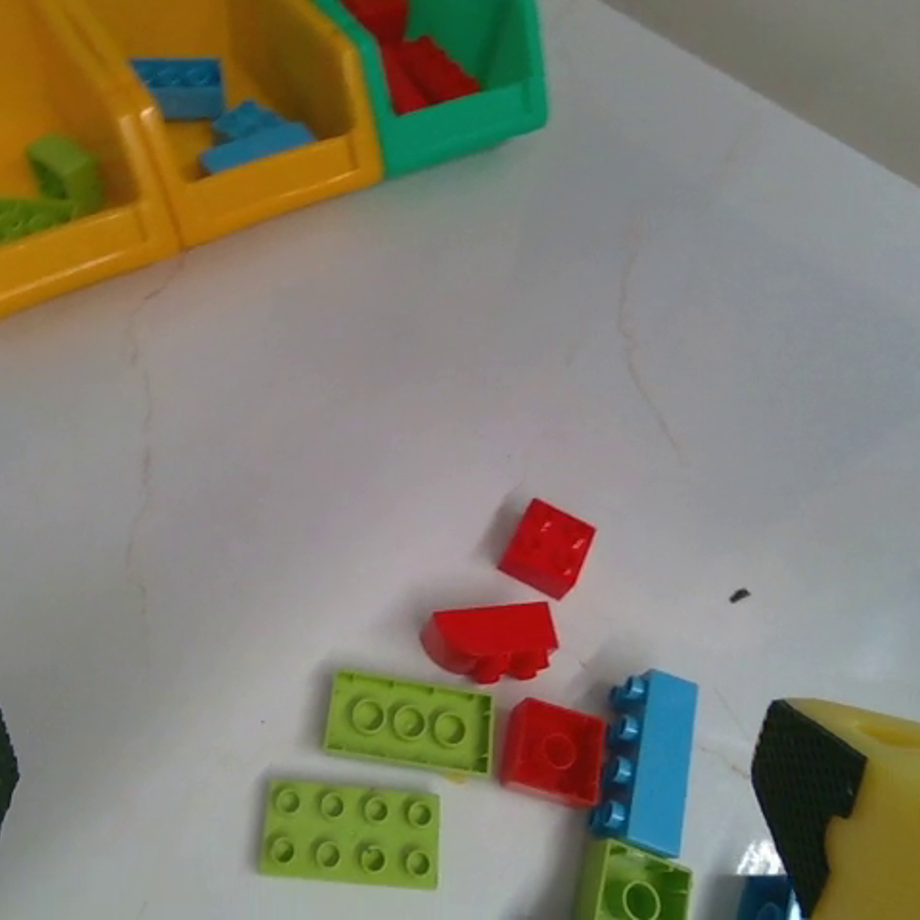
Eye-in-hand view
The light blue brick — how long is it?
Answer:
Approx. 6.2 centimetres.
So how far away from us is the light blue brick in this picture?
Answer:
Approx. 27.4 centimetres.
The light blue brick width?
Answer:
Approx. 2.9 centimetres.
Estimate depth: the green container.
Answer:
Approx. 43.3 centimetres.
